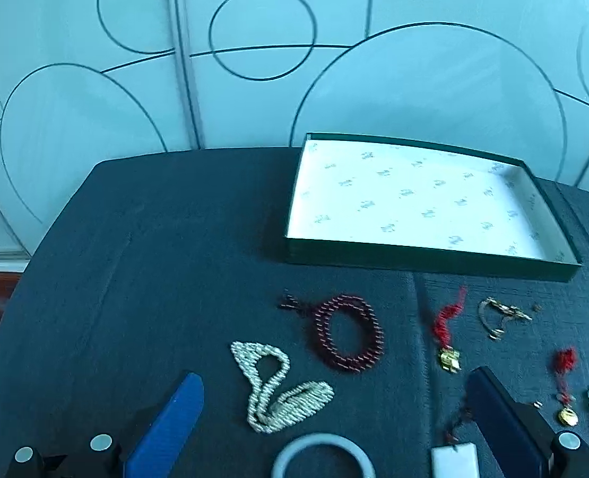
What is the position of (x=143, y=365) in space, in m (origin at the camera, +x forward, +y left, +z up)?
(0.245, 0.135, -0.104)

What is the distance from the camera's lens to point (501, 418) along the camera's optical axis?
6.9 cm

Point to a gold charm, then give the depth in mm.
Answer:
(448, 333), 252 mm

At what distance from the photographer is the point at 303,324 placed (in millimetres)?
268

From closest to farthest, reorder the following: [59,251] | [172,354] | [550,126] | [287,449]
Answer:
[287,449], [172,354], [59,251], [550,126]

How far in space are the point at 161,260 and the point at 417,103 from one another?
407mm

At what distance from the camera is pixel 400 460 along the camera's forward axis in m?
0.181

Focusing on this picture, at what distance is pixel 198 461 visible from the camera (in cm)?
18.9

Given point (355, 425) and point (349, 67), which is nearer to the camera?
point (355, 425)

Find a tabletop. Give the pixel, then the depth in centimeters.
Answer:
(129,266), 32.6 centimeters

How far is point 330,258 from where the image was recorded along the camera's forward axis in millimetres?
301

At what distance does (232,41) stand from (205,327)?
15.03 inches

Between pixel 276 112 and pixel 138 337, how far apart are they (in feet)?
1.214

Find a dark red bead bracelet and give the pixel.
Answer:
[349, 333]

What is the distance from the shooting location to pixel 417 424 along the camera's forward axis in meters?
0.199

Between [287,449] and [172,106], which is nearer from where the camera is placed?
[287,449]

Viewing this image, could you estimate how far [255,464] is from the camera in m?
0.187

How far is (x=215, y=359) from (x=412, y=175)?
1.098 ft

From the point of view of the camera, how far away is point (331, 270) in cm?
30.7

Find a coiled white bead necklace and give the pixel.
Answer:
(293, 409)

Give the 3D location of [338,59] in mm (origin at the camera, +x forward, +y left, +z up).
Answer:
(407, -54, 256)
